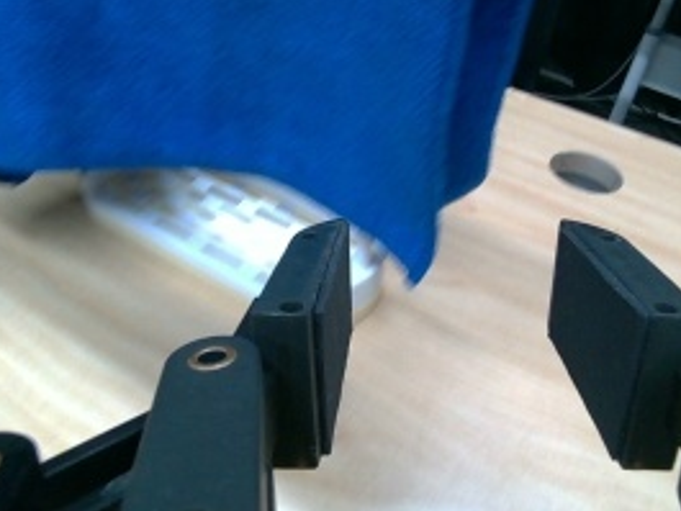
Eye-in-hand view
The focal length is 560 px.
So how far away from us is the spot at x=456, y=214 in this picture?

0.315 meters.

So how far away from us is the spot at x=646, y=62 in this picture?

1.352 meters.

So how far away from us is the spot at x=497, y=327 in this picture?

0.252 meters.

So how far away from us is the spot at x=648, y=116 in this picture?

1.727 meters.

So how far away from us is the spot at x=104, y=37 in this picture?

0.223 meters.

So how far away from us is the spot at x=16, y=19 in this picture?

0.218 meters.

